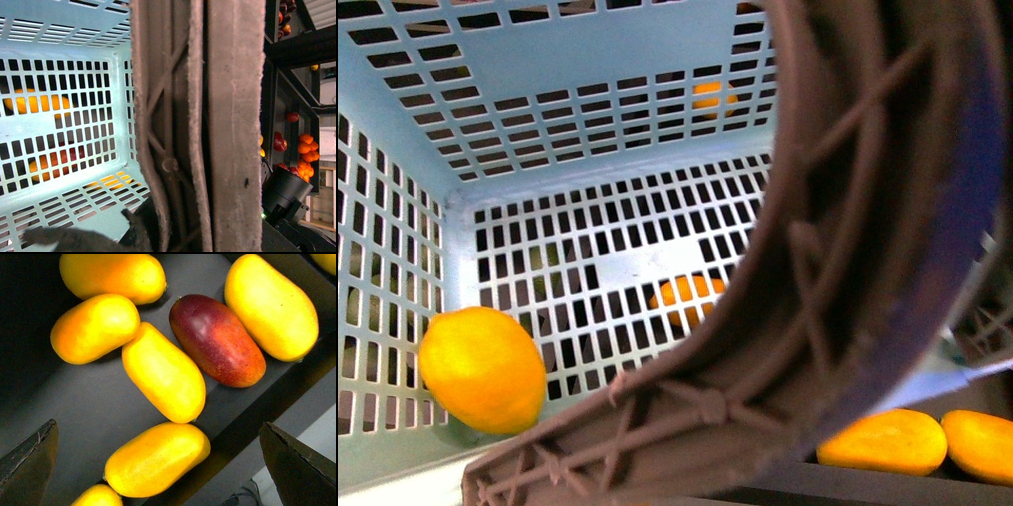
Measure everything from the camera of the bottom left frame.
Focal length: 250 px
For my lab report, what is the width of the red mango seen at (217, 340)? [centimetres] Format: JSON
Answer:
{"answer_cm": 5.8}
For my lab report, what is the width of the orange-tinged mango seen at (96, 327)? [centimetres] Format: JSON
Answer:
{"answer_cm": 5.6}
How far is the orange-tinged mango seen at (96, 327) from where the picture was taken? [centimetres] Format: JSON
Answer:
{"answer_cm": 22.7}
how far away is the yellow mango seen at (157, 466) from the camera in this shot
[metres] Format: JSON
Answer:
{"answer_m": 0.244}
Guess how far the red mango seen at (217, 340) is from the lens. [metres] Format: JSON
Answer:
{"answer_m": 0.229}
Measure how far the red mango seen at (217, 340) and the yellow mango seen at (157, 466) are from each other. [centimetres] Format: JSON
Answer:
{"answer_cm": 13.6}
